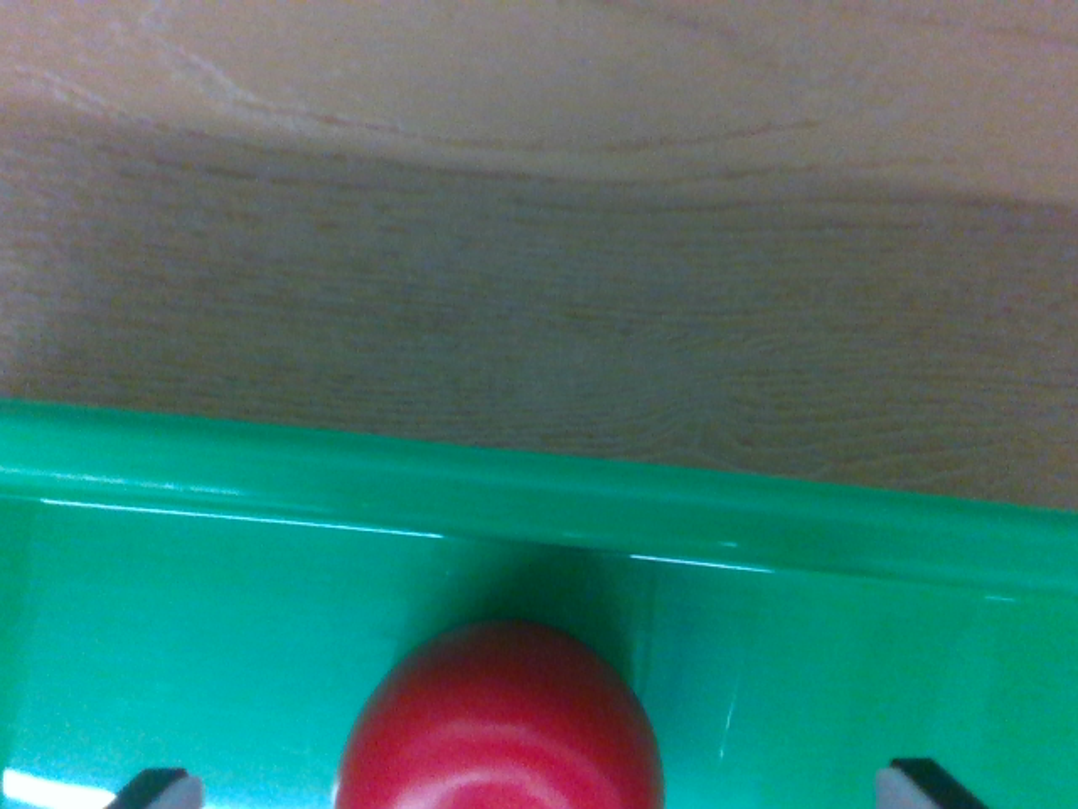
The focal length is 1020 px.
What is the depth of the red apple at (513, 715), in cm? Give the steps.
Real size ~ 6.7 cm
Endpoints: (361, 715), (644, 715)
Apparent size = 644 - 361 = 283 px
Distance = focal length * real size / apparent size = 1020 * 6.7 / 283 = 24.1 cm
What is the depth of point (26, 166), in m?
0.284
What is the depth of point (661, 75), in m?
0.282
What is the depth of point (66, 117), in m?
0.283
